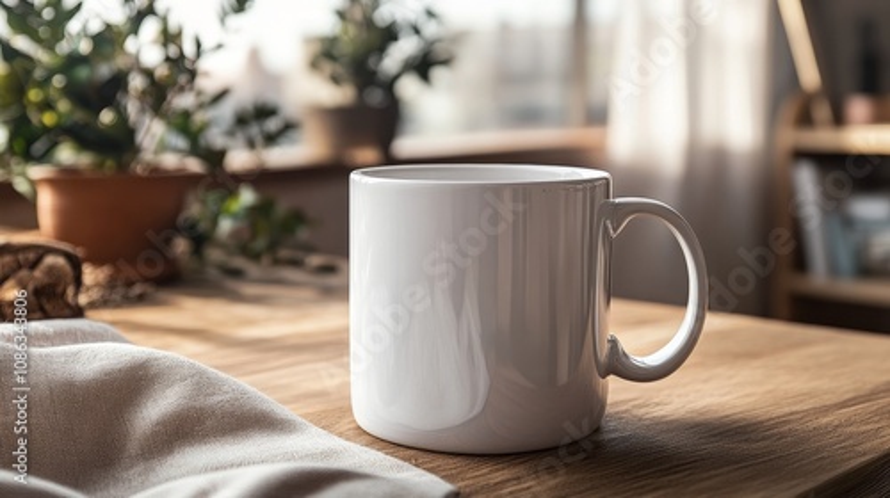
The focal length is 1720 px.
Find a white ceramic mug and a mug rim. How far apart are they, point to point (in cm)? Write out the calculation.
White ceramic mug: pixel (495, 305), depth ≈ 53.2 cm
Mug rim: pixel (477, 180), depth ≈ 59.9 cm
Difference across the image ≈ 4.1 cm
Depth difference = 59.9 - 53.2 = 6.7 cm
Distance = √(difference across the image² + depth difference²) = √(4.1² + 6.7²) = 7.9 cm
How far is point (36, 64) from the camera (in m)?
0.772
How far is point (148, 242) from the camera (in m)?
0.815
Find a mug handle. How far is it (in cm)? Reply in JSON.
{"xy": [693, 306], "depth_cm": 56.3}
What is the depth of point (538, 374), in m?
0.537
